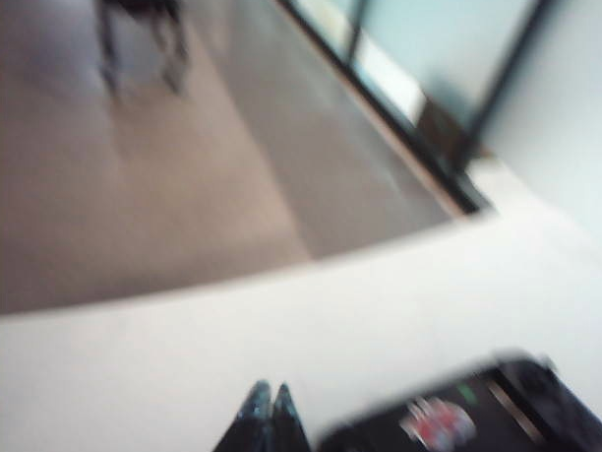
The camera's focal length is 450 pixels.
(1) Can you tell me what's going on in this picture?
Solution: It's a blurry, tilted view over a white table with a gripper's tips and a black object at the bottom edge, and a brownish floor and framed glass panels beyond.
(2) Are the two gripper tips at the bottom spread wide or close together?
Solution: Close together
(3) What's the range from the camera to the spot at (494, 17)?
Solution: Approx. 137.4 cm.
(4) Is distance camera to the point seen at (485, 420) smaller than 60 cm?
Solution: Yes.
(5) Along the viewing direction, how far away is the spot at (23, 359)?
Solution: Approx. 32.5 cm.
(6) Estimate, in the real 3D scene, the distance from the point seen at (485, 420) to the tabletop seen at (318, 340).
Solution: Approx. 14.1 cm.
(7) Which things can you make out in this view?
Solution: A white table, a black object with a red and white marking, dark gripper tips, a brownish floor, dark furniture-like legs and glass panels with dark frames.
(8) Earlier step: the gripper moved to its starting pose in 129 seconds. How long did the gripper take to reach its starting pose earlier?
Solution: 129 seconds
